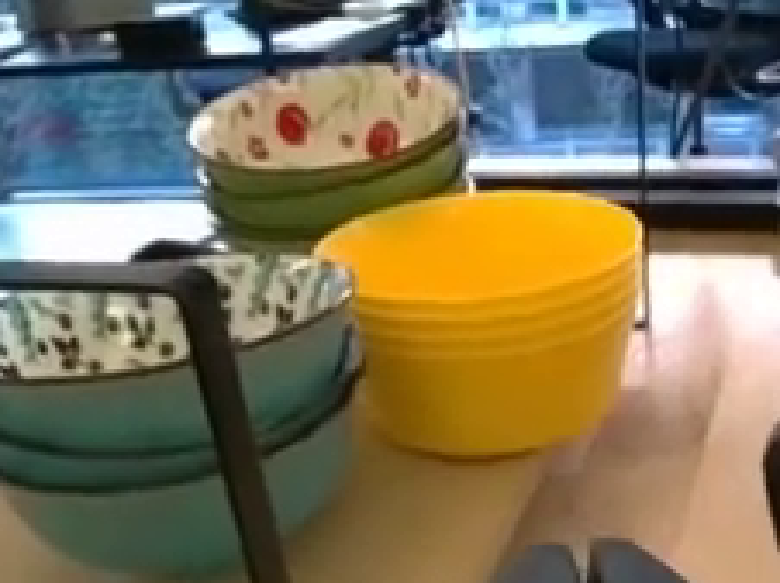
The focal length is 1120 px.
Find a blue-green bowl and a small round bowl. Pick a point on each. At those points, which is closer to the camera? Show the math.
Blue-green bowl: at (160, 532), depth ≈ 29.9 cm
Small round bowl: at (298, 132), depth ≈ 52.3 cm
Compare the depths: 29.9 < 52.3
Closer to the camera: blue-green bowl
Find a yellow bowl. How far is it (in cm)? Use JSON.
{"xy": [495, 405], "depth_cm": 37.5}
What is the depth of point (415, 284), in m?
0.429
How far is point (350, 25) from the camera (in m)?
2.185
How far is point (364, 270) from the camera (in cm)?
42.3
